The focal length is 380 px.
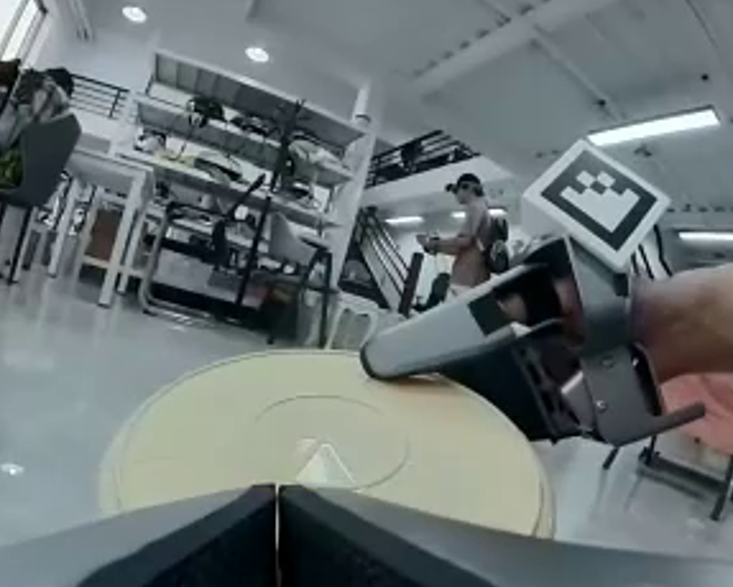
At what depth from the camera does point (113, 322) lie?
1.41 meters

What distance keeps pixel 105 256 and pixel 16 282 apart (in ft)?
3.26

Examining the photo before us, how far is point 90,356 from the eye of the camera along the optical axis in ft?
3.03

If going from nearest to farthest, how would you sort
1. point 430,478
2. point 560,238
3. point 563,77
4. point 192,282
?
point 430,478 → point 560,238 → point 192,282 → point 563,77

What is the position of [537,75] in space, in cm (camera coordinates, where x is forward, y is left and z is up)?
(339.8, -170.0, 204.0)

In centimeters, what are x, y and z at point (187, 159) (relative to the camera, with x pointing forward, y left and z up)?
(261.6, 132.2, 104.2)

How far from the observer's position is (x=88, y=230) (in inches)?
89.75

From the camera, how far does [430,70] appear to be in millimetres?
3717

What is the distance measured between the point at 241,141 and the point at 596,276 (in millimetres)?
3128

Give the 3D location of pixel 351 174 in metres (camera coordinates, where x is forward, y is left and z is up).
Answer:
(3.239, 0.110, 1.016)

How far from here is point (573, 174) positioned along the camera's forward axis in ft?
0.68

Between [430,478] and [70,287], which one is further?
[70,287]

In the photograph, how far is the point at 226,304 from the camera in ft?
9.34

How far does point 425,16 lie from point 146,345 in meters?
3.42

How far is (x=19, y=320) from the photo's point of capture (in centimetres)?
94.9

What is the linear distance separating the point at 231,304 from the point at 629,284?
291.6cm

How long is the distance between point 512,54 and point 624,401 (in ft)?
12.94

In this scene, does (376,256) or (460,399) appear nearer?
(460,399)

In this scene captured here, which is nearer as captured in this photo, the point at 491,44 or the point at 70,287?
the point at 70,287

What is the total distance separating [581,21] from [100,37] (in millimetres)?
8068

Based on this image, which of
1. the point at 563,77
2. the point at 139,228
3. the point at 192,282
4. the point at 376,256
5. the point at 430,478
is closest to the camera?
the point at 430,478

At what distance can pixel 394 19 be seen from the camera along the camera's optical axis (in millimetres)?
3105

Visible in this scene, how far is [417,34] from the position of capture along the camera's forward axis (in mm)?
3262
